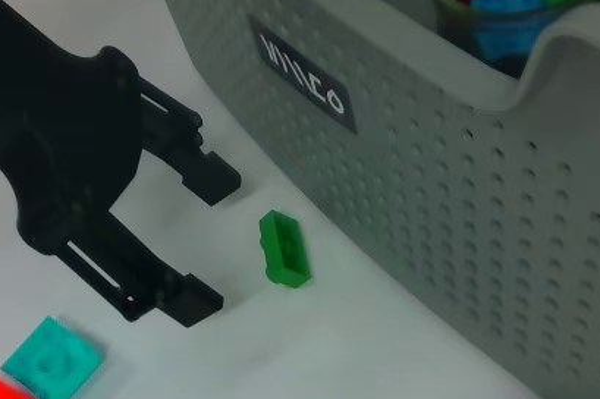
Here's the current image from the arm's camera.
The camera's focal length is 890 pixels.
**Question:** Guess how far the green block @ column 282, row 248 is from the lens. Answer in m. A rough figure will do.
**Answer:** roughly 0.37 metres

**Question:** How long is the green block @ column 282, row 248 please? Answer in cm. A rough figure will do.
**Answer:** roughly 3 centimetres

